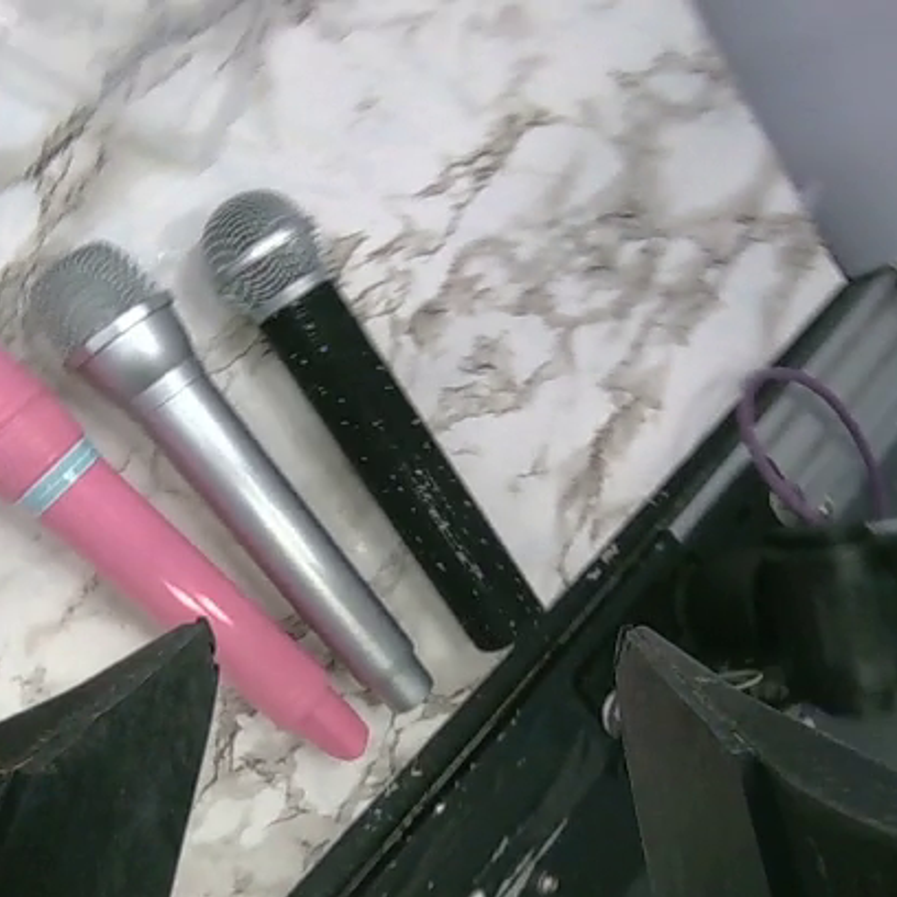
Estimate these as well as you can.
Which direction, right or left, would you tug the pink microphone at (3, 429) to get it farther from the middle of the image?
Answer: left
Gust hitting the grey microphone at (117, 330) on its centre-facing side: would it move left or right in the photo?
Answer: left
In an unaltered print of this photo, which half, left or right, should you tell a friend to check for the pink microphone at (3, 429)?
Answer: left
